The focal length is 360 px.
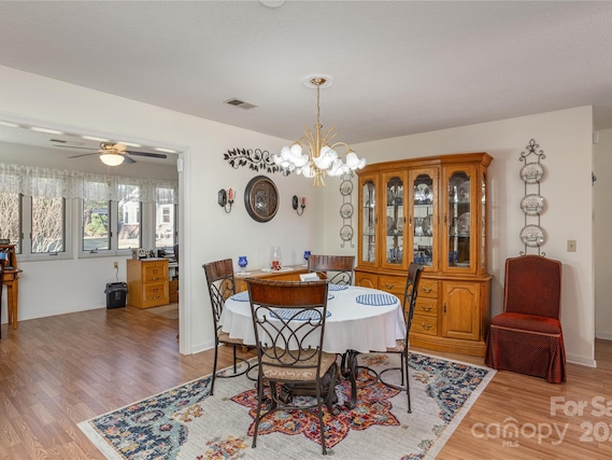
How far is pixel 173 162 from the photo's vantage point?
6.77 m

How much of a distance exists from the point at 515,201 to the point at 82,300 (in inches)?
253

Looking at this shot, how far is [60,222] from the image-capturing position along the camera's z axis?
5923mm

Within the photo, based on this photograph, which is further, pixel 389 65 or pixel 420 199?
pixel 420 199

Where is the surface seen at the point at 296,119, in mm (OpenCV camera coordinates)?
(-101, -1205, 3933)

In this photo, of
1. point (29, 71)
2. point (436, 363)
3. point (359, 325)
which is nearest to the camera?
point (359, 325)

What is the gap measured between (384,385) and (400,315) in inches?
29.9

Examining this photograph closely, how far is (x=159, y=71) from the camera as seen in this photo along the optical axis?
278 cm

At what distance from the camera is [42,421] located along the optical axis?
8.29ft

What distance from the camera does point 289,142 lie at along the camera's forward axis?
16.4 ft

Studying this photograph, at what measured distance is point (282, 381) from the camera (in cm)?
218

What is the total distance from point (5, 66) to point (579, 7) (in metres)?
3.77

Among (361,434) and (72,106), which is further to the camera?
(72,106)

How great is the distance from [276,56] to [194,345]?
2.99 m

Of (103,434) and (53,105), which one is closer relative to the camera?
(103,434)

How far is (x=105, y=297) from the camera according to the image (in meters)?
6.18

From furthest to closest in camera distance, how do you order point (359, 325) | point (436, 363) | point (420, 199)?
point (420, 199)
point (436, 363)
point (359, 325)

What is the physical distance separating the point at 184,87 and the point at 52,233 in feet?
13.8

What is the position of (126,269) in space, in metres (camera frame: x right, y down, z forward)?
(-3.15, 0.70, 6.46)

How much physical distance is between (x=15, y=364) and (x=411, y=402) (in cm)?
370

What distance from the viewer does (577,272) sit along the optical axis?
351cm

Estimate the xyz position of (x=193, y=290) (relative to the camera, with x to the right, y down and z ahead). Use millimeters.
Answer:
(-1215, 650, 3944)

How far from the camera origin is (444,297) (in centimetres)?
385
